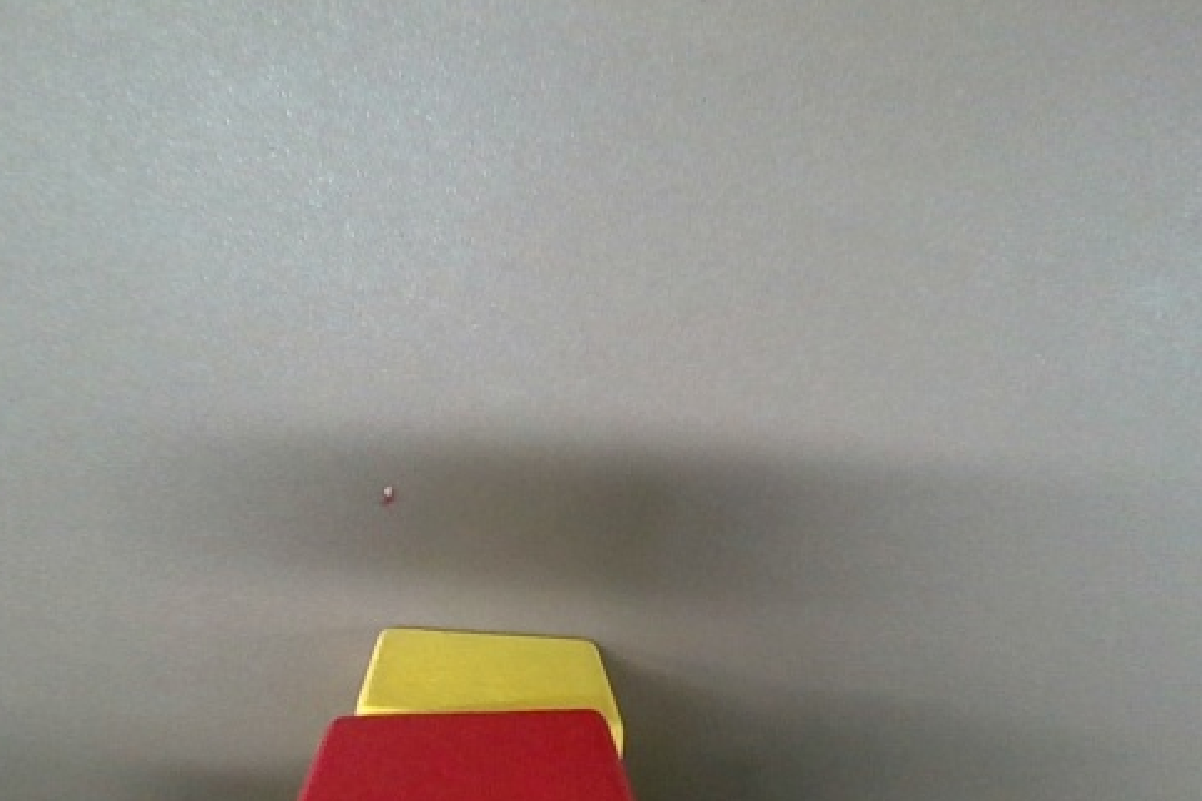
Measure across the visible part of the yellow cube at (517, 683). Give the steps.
Actual size ~ 5.0 cm
Endpoints: (370, 661), (614, 699)
Apparent size = sqrt((614 - 370)**2 + (699 - 661)**2) = 247 px
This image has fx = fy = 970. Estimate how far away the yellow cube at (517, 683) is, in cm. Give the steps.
Distance = focal length * actual size / apparent size = 970 * 5.0 / 247 = 19.6 cm
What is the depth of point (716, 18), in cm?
18.9
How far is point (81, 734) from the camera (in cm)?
21.8
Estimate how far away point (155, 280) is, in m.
0.20
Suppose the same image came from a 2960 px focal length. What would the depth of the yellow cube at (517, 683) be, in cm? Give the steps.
Distance = focal length * actual size / apparent size = 2960 * 5.0 / 247 = 59.9 cm
